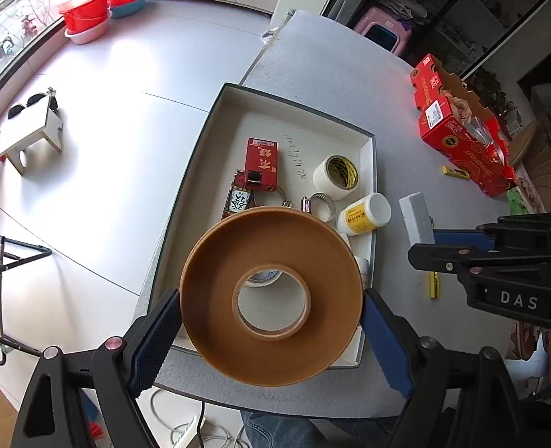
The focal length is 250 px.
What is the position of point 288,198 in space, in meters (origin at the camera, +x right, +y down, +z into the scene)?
(0.014, -0.028, 0.267)

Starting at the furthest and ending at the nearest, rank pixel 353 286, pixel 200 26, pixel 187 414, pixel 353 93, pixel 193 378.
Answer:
1. pixel 200 26
2. pixel 187 414
3. pixel 353 93
4. pixel 193 378
5. pixel 353 286

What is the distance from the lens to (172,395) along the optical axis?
0.58 metres

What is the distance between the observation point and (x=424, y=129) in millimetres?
379

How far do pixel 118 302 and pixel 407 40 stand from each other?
1.78 meters

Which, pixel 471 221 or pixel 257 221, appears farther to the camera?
pixel 471 221

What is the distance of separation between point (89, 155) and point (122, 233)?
356 millimetres

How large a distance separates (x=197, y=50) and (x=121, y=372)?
136.2 cm

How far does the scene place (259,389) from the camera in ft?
0.68

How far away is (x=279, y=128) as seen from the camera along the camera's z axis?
0.29 m

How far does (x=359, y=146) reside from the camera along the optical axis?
1.048ft

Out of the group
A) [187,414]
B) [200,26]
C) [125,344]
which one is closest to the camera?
[125,344]

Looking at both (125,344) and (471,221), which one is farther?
(471,221)

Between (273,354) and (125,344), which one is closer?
(125,344)

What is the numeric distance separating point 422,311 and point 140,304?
0.34m

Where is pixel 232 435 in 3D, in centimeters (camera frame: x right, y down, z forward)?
(-13.9, 69.6, 58.2)

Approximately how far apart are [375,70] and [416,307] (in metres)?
0.46

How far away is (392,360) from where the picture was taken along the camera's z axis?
0.237 ft

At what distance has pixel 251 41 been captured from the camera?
1.10m

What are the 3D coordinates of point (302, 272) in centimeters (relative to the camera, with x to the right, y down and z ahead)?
(1.2, 2.2, 10.8)

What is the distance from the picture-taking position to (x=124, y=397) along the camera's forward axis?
0.04m

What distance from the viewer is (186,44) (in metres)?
0.98

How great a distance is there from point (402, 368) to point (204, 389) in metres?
0.20
